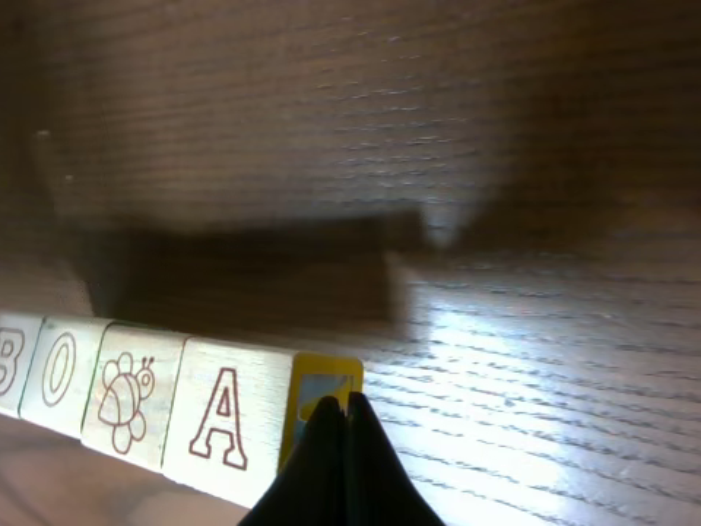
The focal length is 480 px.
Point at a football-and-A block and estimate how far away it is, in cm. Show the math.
Location: (190, 403)
Edges: (152, 469), (174, 332)
Span in the image = sqrt((174 - 152)^2 + (469 - 332)^2) = 139 px
Real span ≈ 3.1 cm
Depth = focal length * real span / span in the image = 480 * 3.1 / 139 = 10.7 cm
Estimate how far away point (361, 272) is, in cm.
12.7
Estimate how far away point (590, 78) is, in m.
0.095
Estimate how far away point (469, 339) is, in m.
0.120
